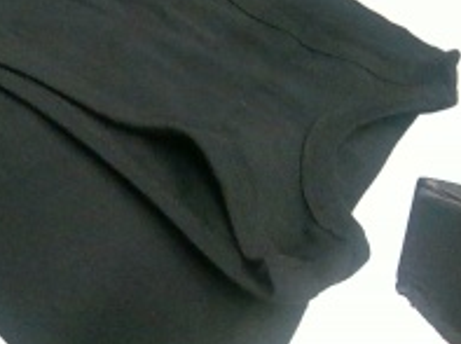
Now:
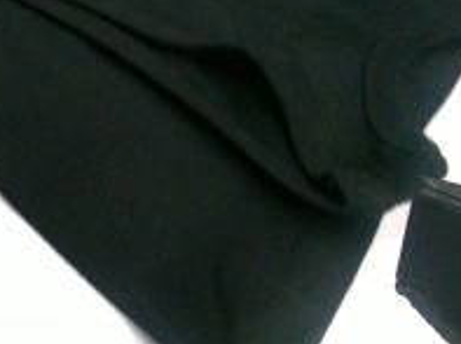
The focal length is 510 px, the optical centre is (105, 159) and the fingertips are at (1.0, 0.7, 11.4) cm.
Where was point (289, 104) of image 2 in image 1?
[227, 185]
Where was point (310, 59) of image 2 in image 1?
[250, 138]
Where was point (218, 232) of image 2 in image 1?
[154, 315]
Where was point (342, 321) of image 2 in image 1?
out of view
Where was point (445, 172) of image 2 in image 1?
[368, 256]
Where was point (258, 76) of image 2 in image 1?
[200, 155]
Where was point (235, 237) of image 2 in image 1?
[170, 320]
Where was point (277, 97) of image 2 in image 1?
[216, 178]
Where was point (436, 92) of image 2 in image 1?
[368, 169]
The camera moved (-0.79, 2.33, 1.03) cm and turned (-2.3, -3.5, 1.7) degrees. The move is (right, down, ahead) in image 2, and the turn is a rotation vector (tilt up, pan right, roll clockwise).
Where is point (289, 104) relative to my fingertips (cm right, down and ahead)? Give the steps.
In image 1: (227, 185)
Lens distortion: small
Corrected for the turn = (227, 185) rotated by (2.3, 3.5, -1.7) degrees = (261, 161)
Parallax in y = 161 - 104 = 57 px
Pixels from centre = 161 - 159 = 2 px
Depth = (focal length * move down - pixels from centre * move ahead) / parallax = (510 * 2.33 - 2 * 1.03) / 57 = (1188.3 - 2.06) / 57 = 1186.24 / 57 = 20.8 cm
Right of the camera = (x - centre x) * depth / focal length = (289 - 105) * 20.8 / 510 = 7.5 cm
Down from the camera = (y - centre y) * depth / focal length = (104 - 159) * 20.8 / 510 = -2.2 cm
From the fingertips = (right, down, depth) - fingertips = (7.5, -2.2, 20.8) - (1.0, 0.7, 11.4) = (6.5, -2.9, 9.4) cm
Between the fingers? no
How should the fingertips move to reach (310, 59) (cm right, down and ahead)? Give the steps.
In image 1: (250, 138)
Lens distortion: small
Corrected for the turn = (250, 138) rotated by (2.3, 3.5, -1.7) degrees = (284, 112)
Parallax in y = 112 - 59 = 53 px
Pixels from centre = 112 - 159 = -47 px
Depth = (focal length * move down - pixels from centre * move ahead) / parallax = (510 * 2.33 - (-47) * 1.03) / 53 = (1188.3 - (-48.41)) / 53 = 1236.71 / 53 = 23.3 cm
Right of the camera = (x - centre x) * depth / focal length = (310 - 105) * 23.3 / 510 = 9.4 cm
Down from the camera = (y - centre y) * depth / focal length = (59 - 159) * 23.3 / 510 = -4.6 cm
From the fingertips = (right, down, depth) - fingertips = (9.4, -4.6, 23.3) - (1.0, 0.7, 11.4) = (8.4, -5.3, 11.9) cm
Between the fingers? no
